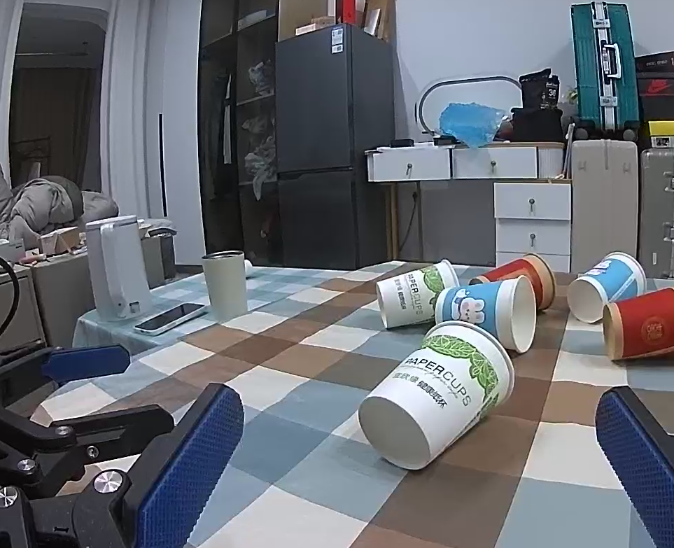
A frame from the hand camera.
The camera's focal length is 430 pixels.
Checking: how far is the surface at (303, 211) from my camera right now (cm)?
Approximately 238.6 centimeters.
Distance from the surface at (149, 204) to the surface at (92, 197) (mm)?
Approximately 1397 millimeters.
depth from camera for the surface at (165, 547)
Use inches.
Approximately 2.7 inches.
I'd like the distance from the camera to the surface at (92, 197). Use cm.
Approximately 194.2 centimeters.
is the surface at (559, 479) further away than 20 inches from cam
Nope.
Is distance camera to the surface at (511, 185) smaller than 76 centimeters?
Nope.
